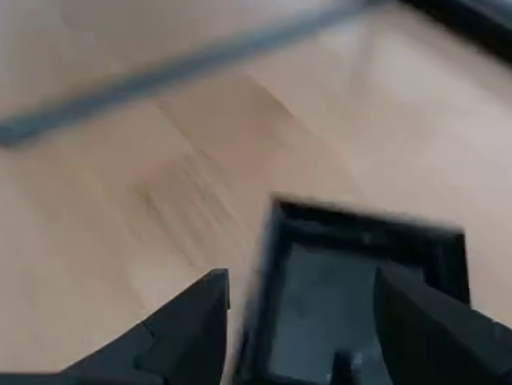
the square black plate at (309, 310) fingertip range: 3.5 cm
